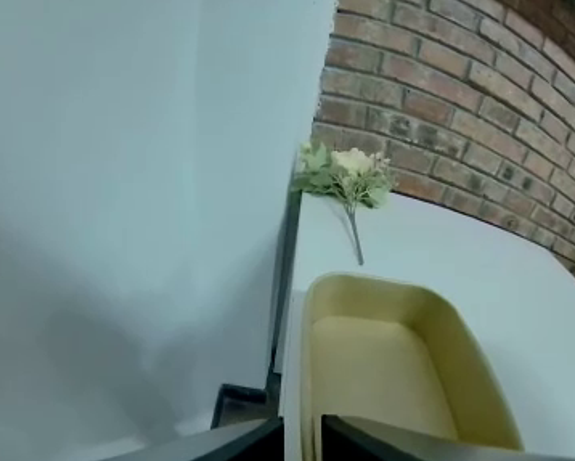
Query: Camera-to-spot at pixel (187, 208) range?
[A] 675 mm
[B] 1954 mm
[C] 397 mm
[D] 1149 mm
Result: C
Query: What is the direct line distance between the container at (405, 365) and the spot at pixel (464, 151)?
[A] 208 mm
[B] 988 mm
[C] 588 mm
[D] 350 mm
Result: C
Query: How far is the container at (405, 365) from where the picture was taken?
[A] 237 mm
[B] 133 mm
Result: B
